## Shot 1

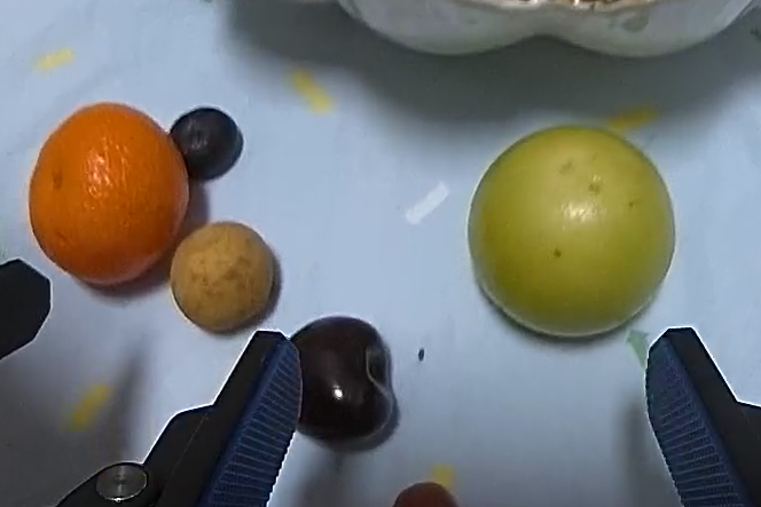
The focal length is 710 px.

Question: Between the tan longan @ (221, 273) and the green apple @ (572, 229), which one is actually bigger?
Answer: the green apple

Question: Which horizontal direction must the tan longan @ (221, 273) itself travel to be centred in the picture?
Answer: right

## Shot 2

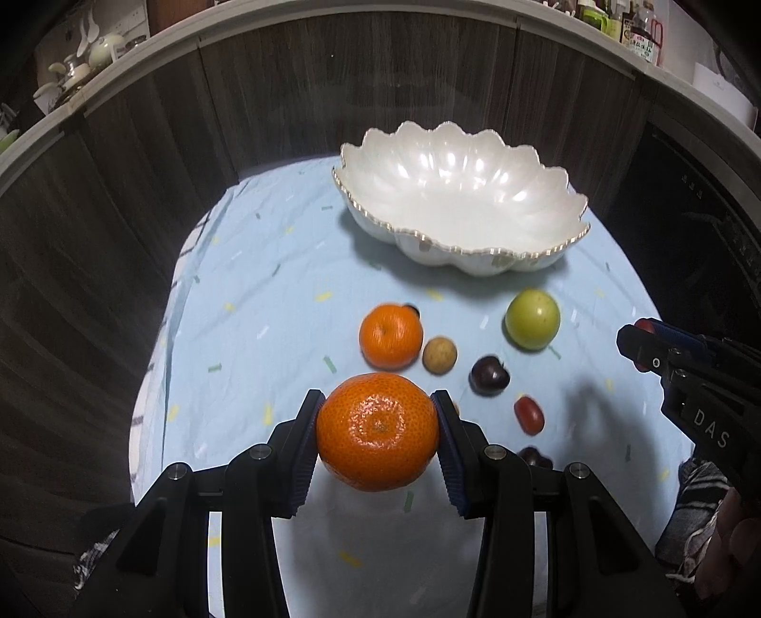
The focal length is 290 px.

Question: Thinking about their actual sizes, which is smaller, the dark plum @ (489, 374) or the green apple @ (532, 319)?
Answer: the dark plum

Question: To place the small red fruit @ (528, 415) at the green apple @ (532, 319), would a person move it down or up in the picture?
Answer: up

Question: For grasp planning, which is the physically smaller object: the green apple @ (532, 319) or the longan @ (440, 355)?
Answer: the longan

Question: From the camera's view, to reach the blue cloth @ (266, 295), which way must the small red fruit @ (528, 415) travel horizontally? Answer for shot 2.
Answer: left

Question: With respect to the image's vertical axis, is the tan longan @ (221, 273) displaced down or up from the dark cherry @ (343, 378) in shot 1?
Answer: up

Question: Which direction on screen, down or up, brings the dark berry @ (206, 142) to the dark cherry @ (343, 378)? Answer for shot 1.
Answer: down

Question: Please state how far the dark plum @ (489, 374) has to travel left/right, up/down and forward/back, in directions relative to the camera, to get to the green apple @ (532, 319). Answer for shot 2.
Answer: right: 3.9 cm, up: 4.0 cm, forward: 0.6 cm

